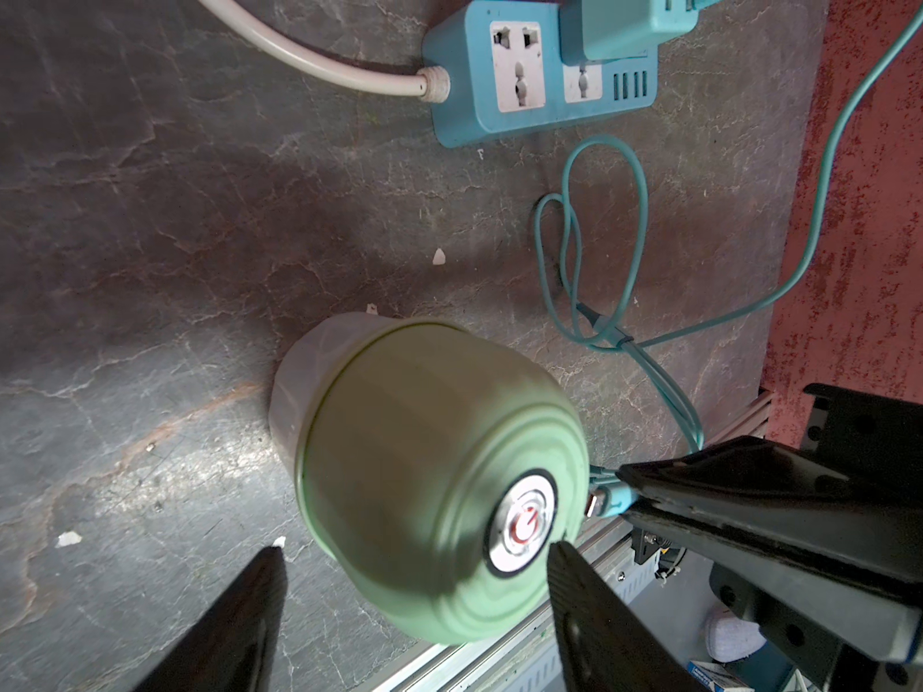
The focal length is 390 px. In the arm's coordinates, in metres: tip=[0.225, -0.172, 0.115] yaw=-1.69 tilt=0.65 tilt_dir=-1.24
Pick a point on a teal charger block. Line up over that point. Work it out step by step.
Teal charger block: pixel (468, 119)
Going straight down, the gripper lands at: (416, 563)
Offset right in the image ≈ 0.084 m
Offset up in the image ≈ 0.127 m
Image right, in the arm's axes = (cos(yaw), sin(yaw)) = (cos(-1.69), sin(-1.69)) = (-0.119, -0.993)
Image up, in the arm's axes = (-sin(yaw), cos(yaw)) = (0.993, -0.119)
Move = offset right × image right + offset up × image up = 0.084 × (-0.119, -0.993) + 0.127 × (0.993, -0.119) = (0.116, -0.099) m
Goal = tip + move = (0.225, -0.172) + (0.116, -0.099) = (0.341, -0.271) m
Distance to move = √(0.116² + (-0.099)²) = 0.153 m
Lined up to begin with (within 0.02 m)? 0.153 ≥ 0.02, so no
